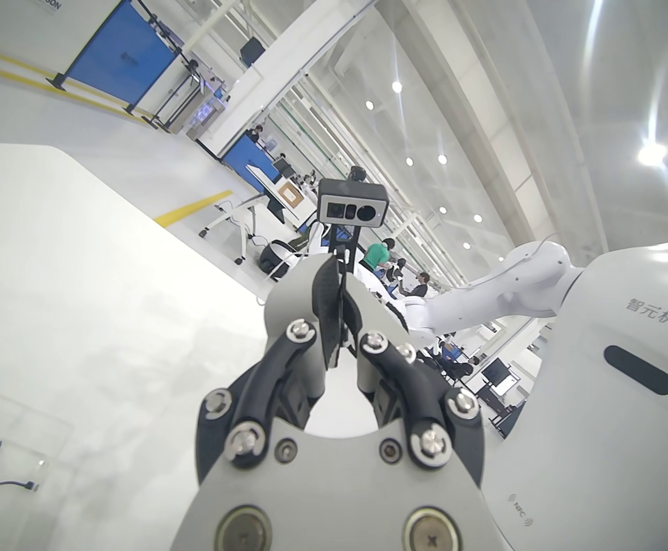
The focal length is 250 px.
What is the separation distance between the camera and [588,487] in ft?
0.77

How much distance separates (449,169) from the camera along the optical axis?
5.07m

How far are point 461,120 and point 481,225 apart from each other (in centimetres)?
239.5

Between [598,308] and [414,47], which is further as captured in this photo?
[414,47]

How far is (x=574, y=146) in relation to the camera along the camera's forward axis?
117.86 inches

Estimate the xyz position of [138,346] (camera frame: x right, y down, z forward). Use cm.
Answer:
(-24.6, 8.6, 29.2)

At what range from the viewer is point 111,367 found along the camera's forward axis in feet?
0.82

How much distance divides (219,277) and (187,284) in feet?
0.39

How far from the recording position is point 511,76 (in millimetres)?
2961

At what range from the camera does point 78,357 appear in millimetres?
230

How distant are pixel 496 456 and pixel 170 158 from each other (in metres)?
4.00

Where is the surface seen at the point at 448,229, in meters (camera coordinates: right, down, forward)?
(2.646, -1.116, 6.071)

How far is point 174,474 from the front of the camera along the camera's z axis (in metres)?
0.22

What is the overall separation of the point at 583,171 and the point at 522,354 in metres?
3.64

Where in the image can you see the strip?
(345, 259)

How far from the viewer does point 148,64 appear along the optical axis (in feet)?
8.70

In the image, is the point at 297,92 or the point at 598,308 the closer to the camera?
the point at 598,308

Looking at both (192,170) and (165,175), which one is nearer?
(165,175)
